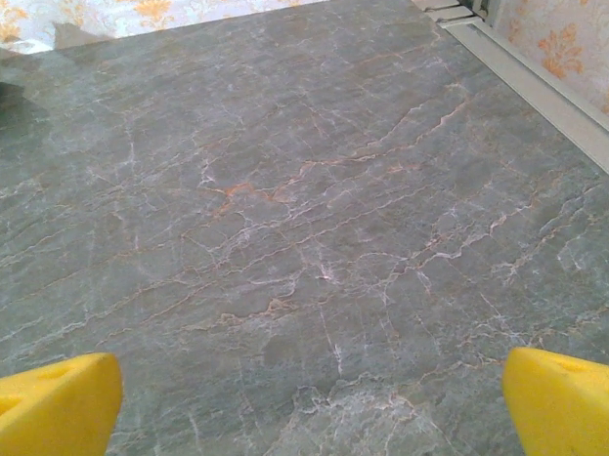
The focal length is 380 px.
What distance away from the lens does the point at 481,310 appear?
167 mm

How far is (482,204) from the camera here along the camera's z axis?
0.676ft

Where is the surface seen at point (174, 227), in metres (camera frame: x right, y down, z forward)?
(-0.073, -0.001, 0.215)

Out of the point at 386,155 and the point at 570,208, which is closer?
the point at 570,208

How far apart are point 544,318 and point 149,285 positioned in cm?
18.4

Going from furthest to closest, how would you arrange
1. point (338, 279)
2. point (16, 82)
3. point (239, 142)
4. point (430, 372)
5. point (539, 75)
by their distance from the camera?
point (16, 82), point (539, 75), point (239, 142), point (338, 279), point (430, 372)

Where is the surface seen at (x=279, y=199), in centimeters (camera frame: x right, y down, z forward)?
(-1.5, -1.6, 22.2)

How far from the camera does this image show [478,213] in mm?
202

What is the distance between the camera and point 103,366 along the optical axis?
88mm

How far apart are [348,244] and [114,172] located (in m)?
0.163

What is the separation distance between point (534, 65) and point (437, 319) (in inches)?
10.78

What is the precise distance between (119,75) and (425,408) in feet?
1.146

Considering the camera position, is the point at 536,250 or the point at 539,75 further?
the point at 539,75

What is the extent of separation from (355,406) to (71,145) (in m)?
0.260

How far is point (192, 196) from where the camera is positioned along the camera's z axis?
23.0 centimetres

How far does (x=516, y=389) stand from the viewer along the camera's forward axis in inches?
3.49

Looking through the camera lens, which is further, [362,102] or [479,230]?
[362,102]

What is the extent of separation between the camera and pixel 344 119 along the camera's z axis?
0.870ft

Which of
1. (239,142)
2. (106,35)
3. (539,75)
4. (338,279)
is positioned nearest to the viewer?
(338,279)

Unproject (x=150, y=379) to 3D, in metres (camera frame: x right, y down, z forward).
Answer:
(-0.065, 0.064, 0.162)

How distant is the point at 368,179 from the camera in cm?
22.6

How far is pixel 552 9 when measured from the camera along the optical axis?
1.126ft

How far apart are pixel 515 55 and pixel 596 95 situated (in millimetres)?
74
